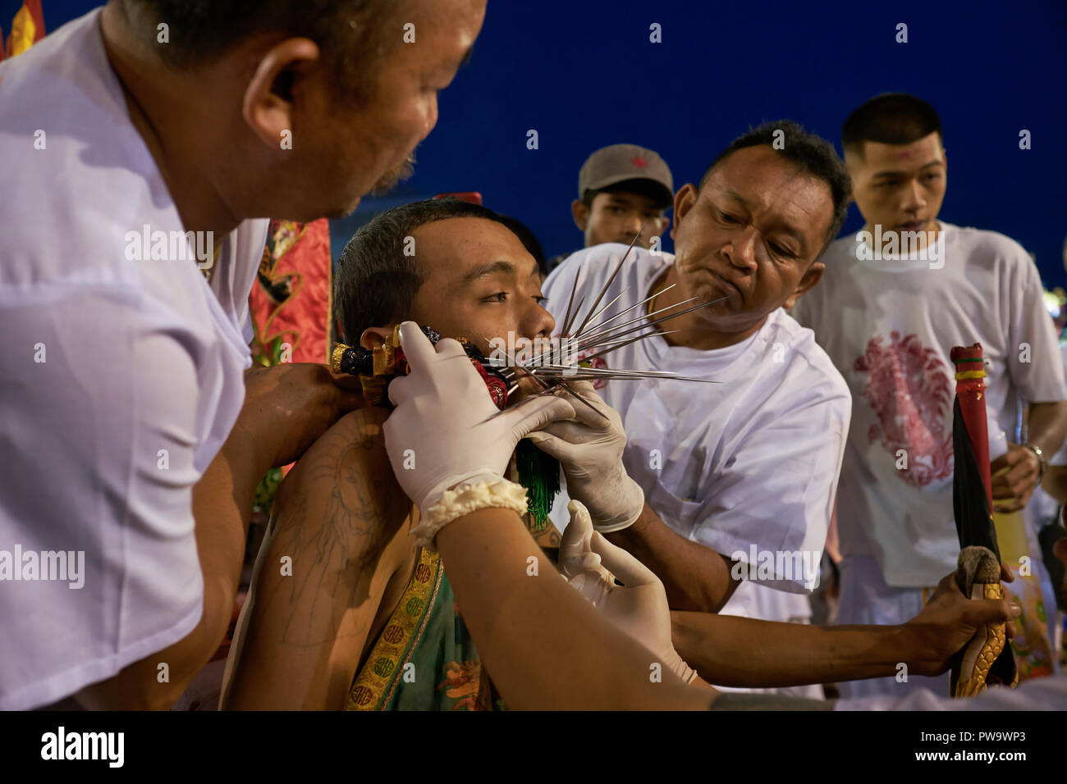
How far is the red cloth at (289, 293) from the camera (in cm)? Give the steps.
Edges: (290, 221), (289, 362)
Physical size ≈ 37.6 cm
Apparent size = √((290 - 289)² + (362 - 221)²) = 141 px
Focal length ≈ 810 px
Depth = focal length · physical size / apparent size = 810 · 37.6 / 141 = 216.0 cm
